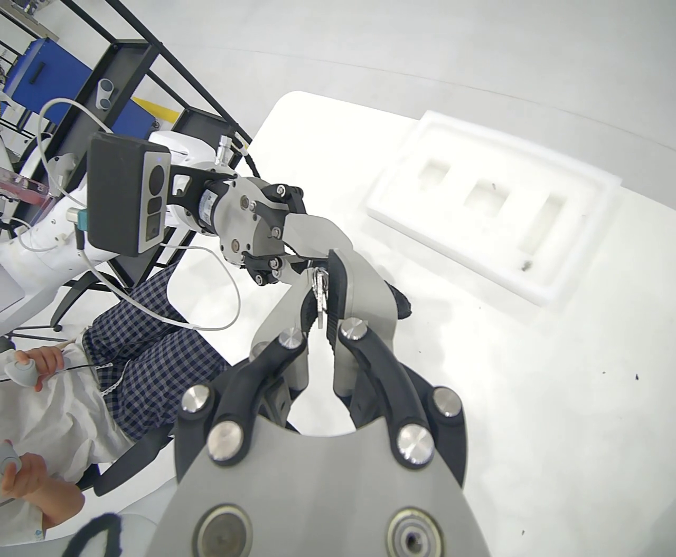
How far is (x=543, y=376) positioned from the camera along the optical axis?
33.5cm

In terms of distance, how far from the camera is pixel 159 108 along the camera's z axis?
6.087ft

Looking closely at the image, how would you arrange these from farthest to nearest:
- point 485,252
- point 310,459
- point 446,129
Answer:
point 446,129 → point 485,252 → point 310,459

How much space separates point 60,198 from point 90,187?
860 mm

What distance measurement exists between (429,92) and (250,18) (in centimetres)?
158.0

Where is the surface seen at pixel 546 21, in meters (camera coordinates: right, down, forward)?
(1.026, -1.162, 1.027)

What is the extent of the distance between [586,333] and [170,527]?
1.586 ft

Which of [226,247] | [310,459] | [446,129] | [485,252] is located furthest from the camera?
[446,129]

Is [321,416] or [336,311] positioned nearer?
[336,311]

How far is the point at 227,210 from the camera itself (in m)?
0.226

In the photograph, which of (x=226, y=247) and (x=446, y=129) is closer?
(x=226, y=247)

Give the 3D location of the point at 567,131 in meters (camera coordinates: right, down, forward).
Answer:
(0.950, -0.543, 0.917)

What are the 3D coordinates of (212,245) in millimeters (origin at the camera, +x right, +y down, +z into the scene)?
(-277, -53, 592)

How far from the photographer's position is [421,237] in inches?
16.17

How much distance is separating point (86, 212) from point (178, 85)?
2.356 m

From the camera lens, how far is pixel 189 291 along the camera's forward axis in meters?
0.588

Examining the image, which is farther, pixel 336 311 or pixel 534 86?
pixel 534 86

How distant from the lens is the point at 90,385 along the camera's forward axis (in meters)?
0.605

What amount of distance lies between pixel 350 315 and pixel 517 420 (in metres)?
0.405

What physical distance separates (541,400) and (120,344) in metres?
0.958

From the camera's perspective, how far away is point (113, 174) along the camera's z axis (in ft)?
0.439

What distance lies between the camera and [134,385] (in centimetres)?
61.3

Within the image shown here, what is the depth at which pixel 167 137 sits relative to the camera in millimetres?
276
